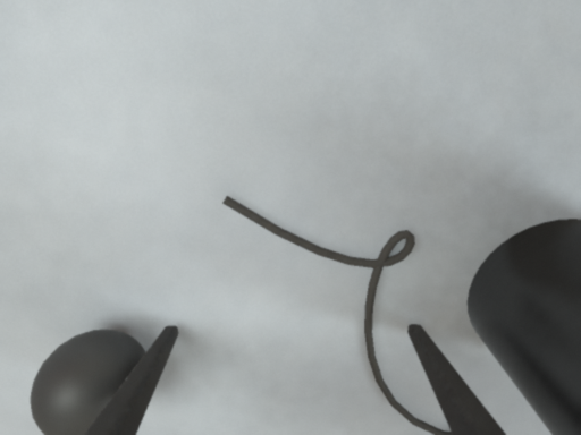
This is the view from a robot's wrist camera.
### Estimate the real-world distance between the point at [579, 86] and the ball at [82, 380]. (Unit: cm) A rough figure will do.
It's about 20 centimeters.

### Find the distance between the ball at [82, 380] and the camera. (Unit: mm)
Approximately 122 millimeters.

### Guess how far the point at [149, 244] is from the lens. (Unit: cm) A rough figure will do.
That's 14 centimeters.

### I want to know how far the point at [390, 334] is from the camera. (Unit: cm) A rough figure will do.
It's about 15 centimeters away.

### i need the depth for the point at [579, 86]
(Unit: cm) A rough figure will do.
Maybe 12 centimeters.

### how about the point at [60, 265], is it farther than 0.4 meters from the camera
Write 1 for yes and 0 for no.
0

